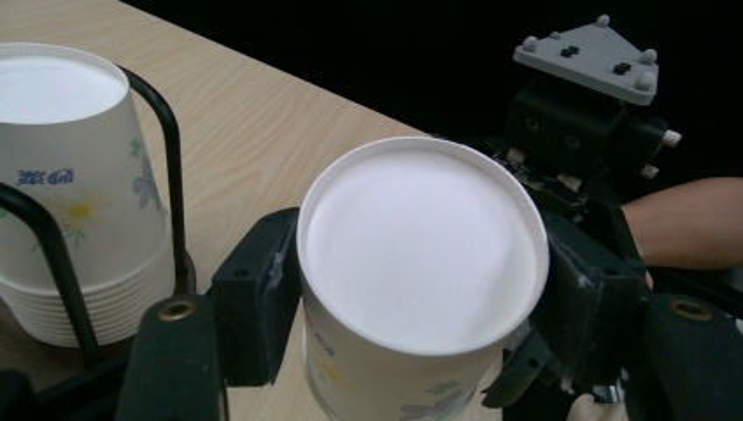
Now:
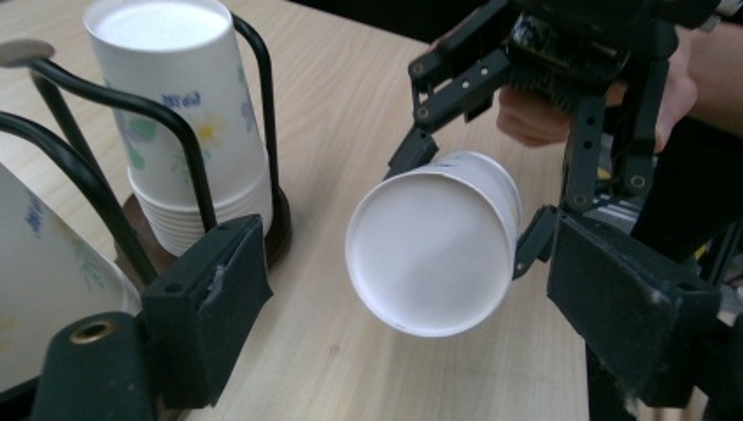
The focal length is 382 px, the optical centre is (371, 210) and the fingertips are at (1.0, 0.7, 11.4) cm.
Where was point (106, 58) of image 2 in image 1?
out of view
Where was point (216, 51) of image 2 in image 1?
[103, 124]
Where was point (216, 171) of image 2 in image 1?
[93, 252]
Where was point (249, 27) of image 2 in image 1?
[157, 93]
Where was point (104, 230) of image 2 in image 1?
out of view
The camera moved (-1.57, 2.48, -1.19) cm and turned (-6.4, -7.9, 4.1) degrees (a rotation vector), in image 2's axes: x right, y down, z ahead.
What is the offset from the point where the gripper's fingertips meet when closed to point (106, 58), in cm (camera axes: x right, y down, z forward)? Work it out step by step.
Same point in image 1: out of view, so can't triangulate
Estimated depth: about 14.1 cm
Right of the camera = (x - centre x) * depth / focal length = (106 - 371) * 14.1 / 382 = -9.8 cm
Down from the camera = (y - centre y) * depth / focal length = (58 - 210) * 14.1 / 382 = -5.6 cm
Offset = (right, down, depth) - fingertips = (-9.8, -5.6, 14.1) - (1.0, 0.7, 11.4) = (-10.8, -6.3, 2.7) cm
Would the fingertips close on that exact spot? no
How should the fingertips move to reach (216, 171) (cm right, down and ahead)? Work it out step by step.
Same point in image 1: (93, 252)
Lens distortion: small
Corrected for the turn = (93, 252) rotated by (6.4, 7.9, -4.1) degrees = (170, 224)
Shift in y = 224 - 171 = 53 px
Pixels from centre = 224 - 210 = 14 px
Depth = (focal length * move down - pixels from centre * move ahead) / shift = (382 * 2.48 - 14 * (-1.19)) / 53 = (947.36 - (-16.66)) / 53 = 964.02 / 53 = 18.2 cm
Right of the camera = (x - centre x) * depth / focal length = (216 - 371) * 18.2 / 382 = -7.4 cm
Down from the camera = (y - centre y) * depth / focal length = (171 - 210) * 18.2 / 382 = -1.9 cm
Offset = (right, down, depth) - fingertips = (-7.4, -1.9, 18.2) - (1.0, 0.7, 11.4) = (-8.4, -2.6, 6.8) cm
Would the fingertips close on that exact spot? no
